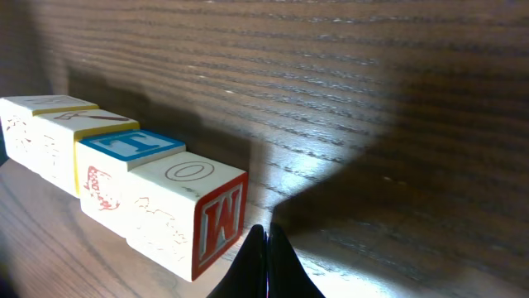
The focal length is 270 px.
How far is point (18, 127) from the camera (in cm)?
11.8
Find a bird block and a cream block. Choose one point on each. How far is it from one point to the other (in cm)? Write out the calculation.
Bird block: at (63, 127), depth ≈ 10.1 cm
Cream block: at (186, 189), depth ≈ 8.1 cm
Offset across the image ≈ 5.7 cm
Depth offset = 10.1 - 8.1 = 2.0 cm
Total distance = √(offset across the image² + depth offset²) = √(5.7² + 2.0²) = 6.0 cm
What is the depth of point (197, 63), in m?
0.10
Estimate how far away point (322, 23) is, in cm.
7.7
